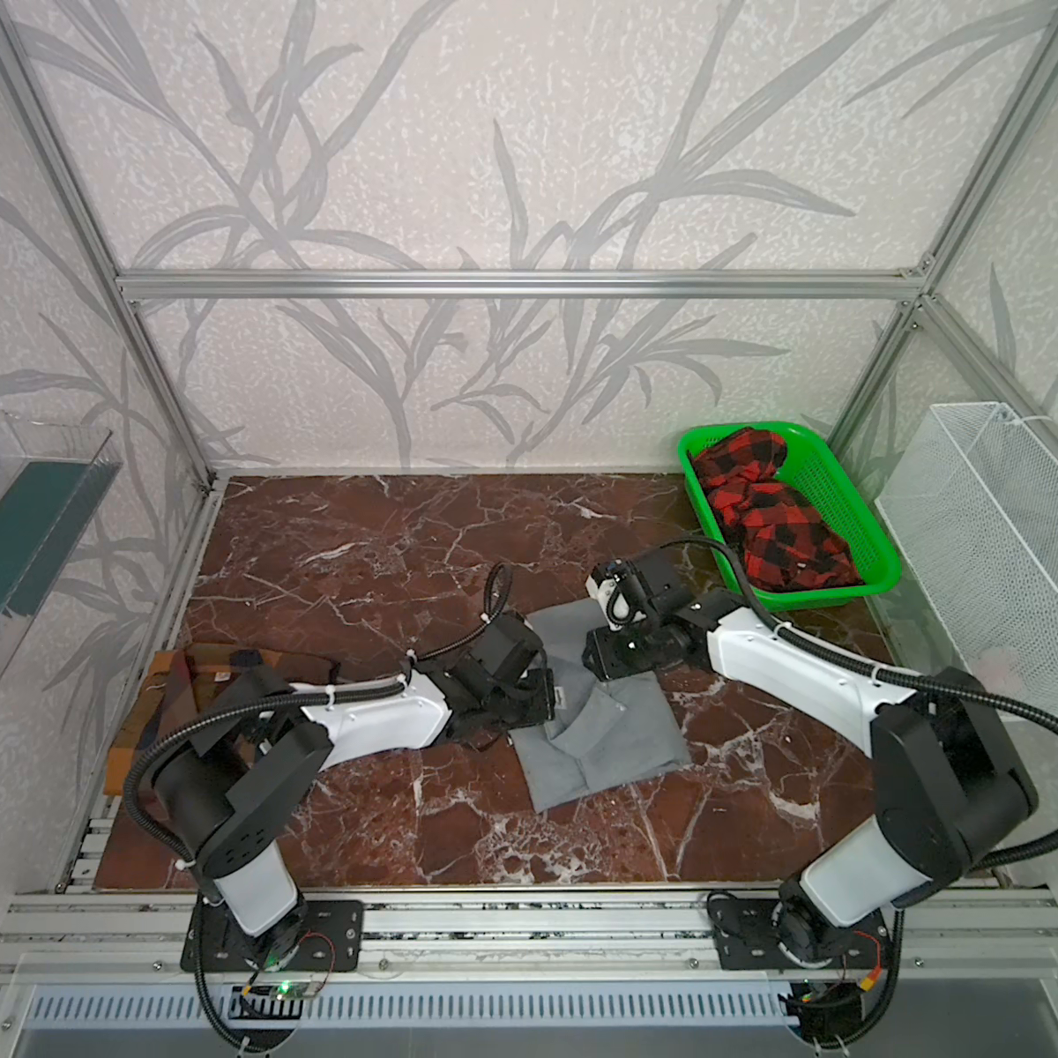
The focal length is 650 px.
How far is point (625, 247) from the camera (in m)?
0.957
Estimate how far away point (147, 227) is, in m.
0.922
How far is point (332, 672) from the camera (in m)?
0.969
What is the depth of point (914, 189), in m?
0.888
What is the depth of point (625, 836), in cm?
83.5
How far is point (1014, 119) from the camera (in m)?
0.795
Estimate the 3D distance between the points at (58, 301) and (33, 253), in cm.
6.5
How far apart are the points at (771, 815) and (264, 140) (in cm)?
109.8
